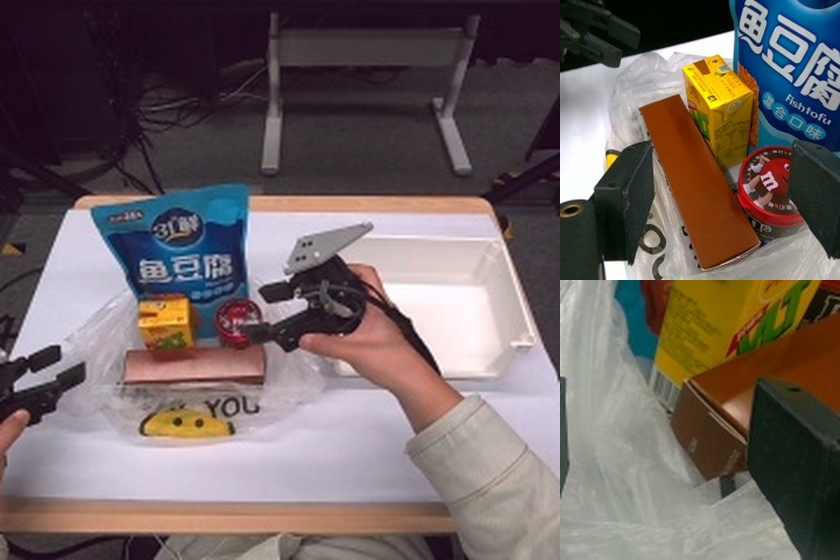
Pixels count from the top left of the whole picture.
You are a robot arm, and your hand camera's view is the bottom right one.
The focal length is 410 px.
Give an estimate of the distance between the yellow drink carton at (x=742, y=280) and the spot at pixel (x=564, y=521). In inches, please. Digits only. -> 4.8
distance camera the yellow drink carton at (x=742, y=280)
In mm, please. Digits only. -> 171
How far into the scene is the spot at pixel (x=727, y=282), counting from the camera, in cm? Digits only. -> 17.4
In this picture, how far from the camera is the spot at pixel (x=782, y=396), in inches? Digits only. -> 4.0
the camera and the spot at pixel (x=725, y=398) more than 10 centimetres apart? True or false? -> True
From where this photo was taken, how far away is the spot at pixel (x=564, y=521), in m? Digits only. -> 0.165
